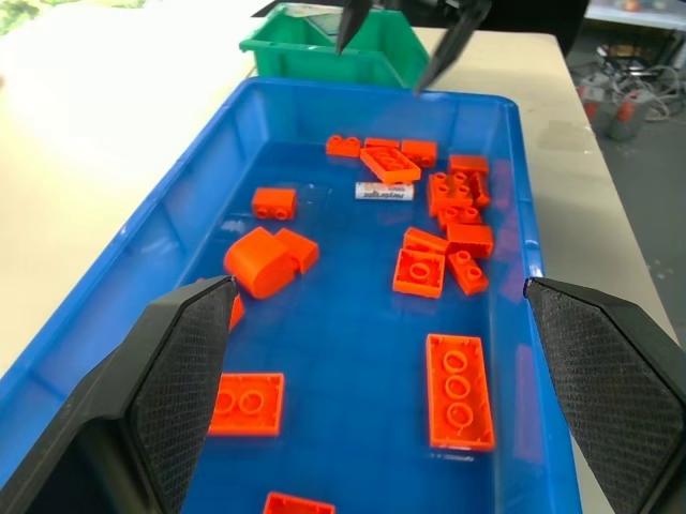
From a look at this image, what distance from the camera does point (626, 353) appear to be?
0.067 meters

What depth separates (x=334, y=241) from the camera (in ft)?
0.978

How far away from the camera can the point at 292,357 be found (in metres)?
0.237

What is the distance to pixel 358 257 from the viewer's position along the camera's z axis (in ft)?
0.941

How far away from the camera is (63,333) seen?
7.51 inches

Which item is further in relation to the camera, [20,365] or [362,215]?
[362,215]

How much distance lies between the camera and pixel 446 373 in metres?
0.219

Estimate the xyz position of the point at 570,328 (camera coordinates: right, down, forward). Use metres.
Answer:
(0.046, 0.013, 0.084)

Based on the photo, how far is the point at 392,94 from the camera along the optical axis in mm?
343

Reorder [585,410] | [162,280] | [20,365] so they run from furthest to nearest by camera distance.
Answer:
[162,280] > [20,365] > [585,410]

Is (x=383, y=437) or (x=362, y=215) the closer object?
(x=383, y=437)

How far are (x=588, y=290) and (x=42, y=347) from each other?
0.205m

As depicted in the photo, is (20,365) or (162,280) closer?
(20,365)

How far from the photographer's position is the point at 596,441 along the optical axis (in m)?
0.075

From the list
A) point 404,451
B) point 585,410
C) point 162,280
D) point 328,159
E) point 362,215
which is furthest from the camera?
point 328,159

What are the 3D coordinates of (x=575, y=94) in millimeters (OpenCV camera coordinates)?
(272, -192, 480)

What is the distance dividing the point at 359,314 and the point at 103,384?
0.201 m

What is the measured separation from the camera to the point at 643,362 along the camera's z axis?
0.064 meters

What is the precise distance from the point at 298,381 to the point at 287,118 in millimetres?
239

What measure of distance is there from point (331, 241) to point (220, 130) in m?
0.117

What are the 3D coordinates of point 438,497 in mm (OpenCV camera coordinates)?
(45, 107, 189)

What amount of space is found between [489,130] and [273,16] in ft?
0.822
